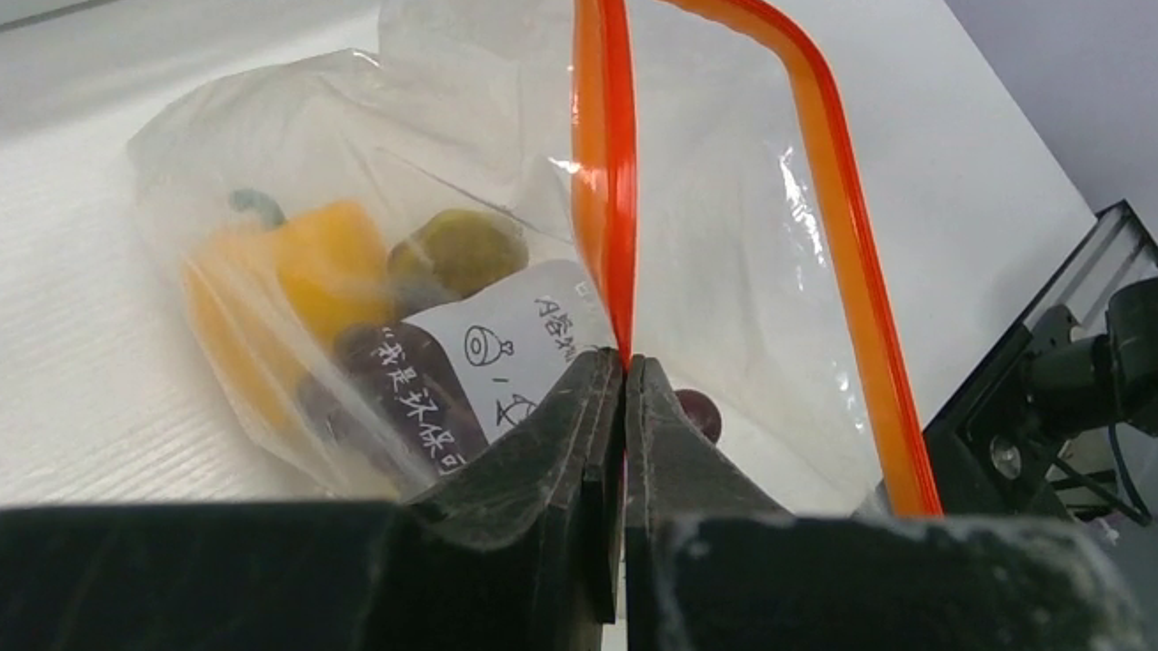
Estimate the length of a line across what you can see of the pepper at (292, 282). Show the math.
Actual size ≈ 8.7 cm
Edge pixels: (218, 376), (356, 203)
Size in pixels = √((356 - 218)² + (376 - 203)²) = 221 px
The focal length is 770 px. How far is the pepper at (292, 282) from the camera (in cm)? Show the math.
Distance from the camera = focal length · actual size / size in pixels = 770 · 8.7 / 221 = 30.3 cm
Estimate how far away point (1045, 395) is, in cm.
54.4
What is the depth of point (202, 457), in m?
0.30
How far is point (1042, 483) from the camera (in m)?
0.54
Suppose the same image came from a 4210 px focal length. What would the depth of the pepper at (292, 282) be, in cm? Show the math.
Distance from the camera = focal length · actual size / size in pixels = 4210 · 8.7 / 221 = 165.7 cm
